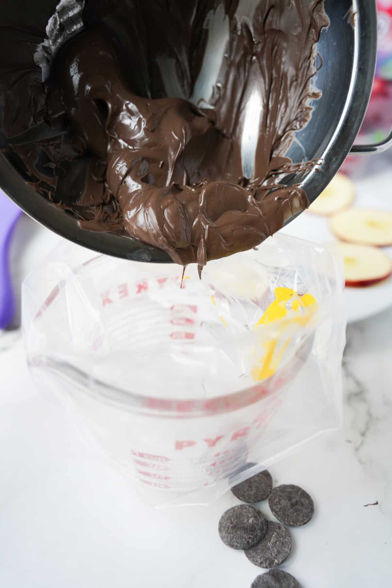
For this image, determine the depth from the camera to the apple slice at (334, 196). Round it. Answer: 72 centimetres
